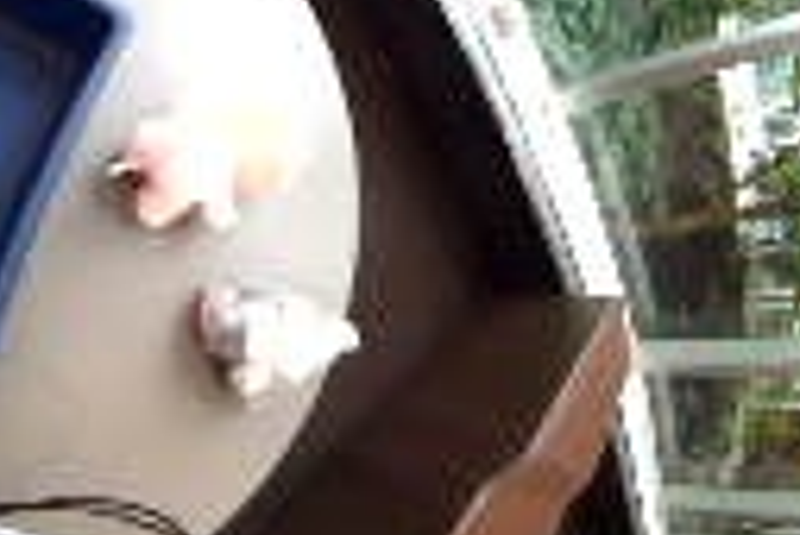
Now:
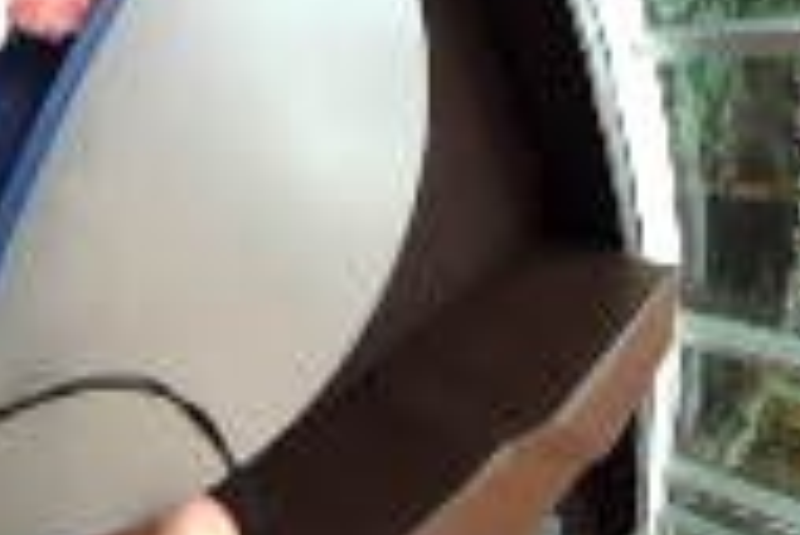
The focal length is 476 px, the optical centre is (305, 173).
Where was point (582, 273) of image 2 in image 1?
[531, 325]
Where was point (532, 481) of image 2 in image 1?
[522, 518]
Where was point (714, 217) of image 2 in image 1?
[654, 255]
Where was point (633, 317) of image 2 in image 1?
[588, 343]
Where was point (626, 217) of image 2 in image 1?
[564, 265]
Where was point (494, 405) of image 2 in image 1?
[460, 457]
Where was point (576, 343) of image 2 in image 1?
[535, 382]
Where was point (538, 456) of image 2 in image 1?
[523, 491]
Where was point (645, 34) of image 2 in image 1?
[554, 93]
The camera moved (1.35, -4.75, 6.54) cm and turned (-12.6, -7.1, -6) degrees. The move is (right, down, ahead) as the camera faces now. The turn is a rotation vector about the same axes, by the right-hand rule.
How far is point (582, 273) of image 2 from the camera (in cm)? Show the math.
Match in image 1: (531, 325)
Lens distortion: too large to triangulate
Estimated depth ≈ 112.1 cm
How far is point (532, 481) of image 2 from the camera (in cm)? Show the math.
Match in image 1: (522, 518)
Lens distortion: too large to triangulate
Estimated depth ≈ 80.8 cm
